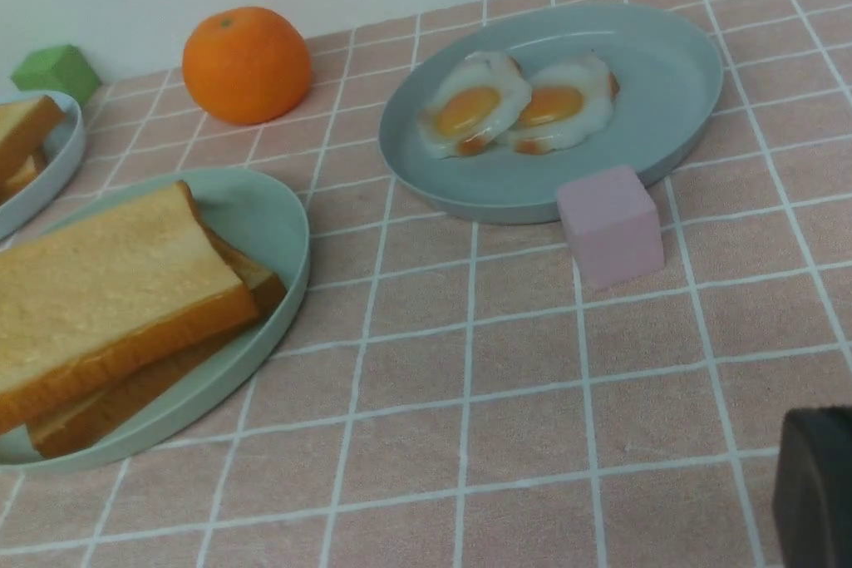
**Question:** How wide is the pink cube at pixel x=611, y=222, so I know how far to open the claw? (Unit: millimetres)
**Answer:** 37

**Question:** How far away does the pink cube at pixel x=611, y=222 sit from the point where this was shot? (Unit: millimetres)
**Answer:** 299

